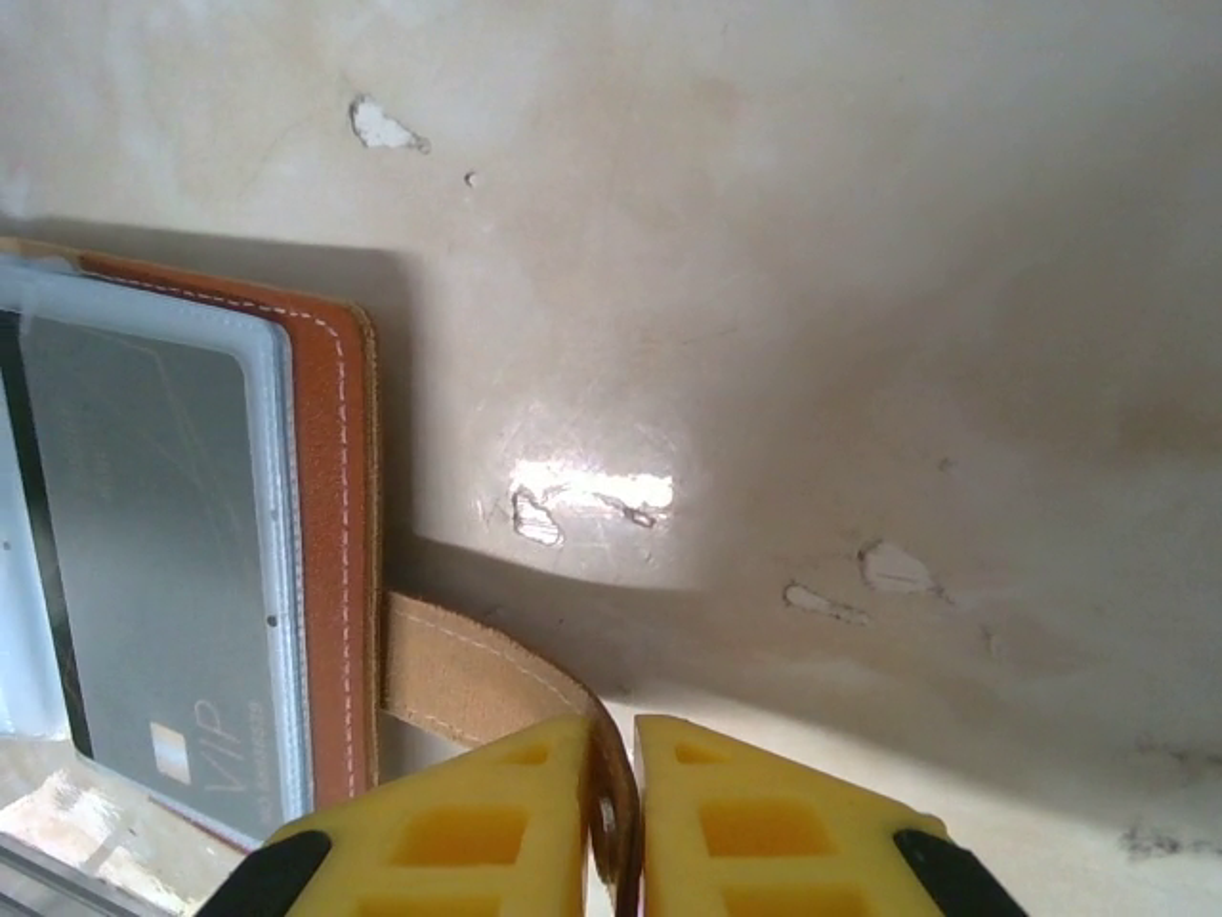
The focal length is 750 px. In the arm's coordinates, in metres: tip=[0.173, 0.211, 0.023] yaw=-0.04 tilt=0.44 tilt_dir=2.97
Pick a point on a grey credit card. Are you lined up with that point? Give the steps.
Grey credit card: at (146, 472)
Going straight down, the gripper lands at: (662, 678)
Error right in the picture ≈ -0.083 m
Error up in the picture ≈ 0.022 m
Picture right, in the arm's axes = (cos(yaw), sin(yaw)) = (cos(-0.04), sin(-0.04)) = (0.999, -0.040)
Picture up, in the arm's axes = (-sin(yaw), cos(yaw)) = (0.040, 0.999)
Move = error right × picture right + error up × picture up = -0.083 × (0.999, -0.040) + 0.022 × (0.040, 0.999) = (-0.082, 0.025) m
Goal = tip + move = (0.173, 0.211) + (-0.082, 0.025) = (0.091, 0.236) m
Distance to move = √((-0.082)² + 0.025²) = 0.086 m
Lined up (within 0.02 m)? 0.086 ≥ 0.02, so no
